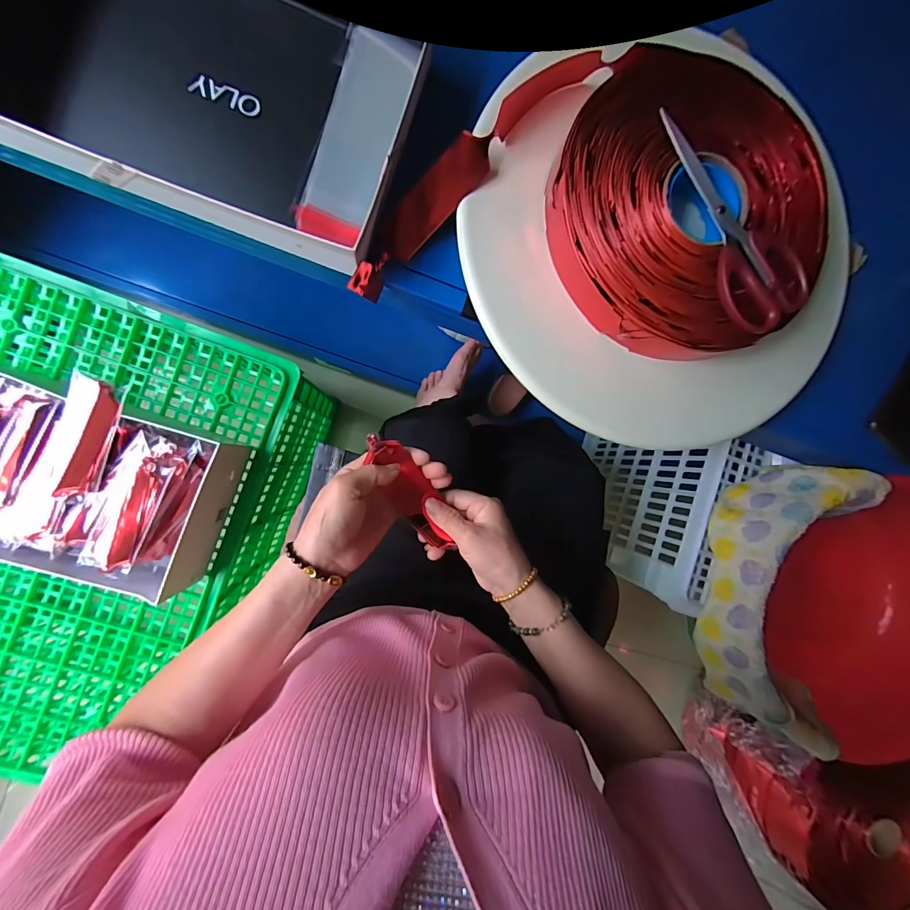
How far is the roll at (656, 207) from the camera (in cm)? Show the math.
Opposite edges: (678, 48), (678, 359)
Actual size ≈ 28.2 cm
Apparent size = 359 - 48 = 311 px
Focal length ≈ 400 px
Distance = focal length × actual size / apparent size = 400 × 28.2 / 311 = 36.3 cm
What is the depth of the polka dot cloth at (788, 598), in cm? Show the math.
Opposite edges: (820, 466), (821, 760)
Actual size ≈ 35.0 cm
Apparent size = √((821 - 820)² + (760 - 466)²) = 294 px
Distance = focal length × actual size / apparent size = 400 × 35.0 / 294 = 47.6 cm
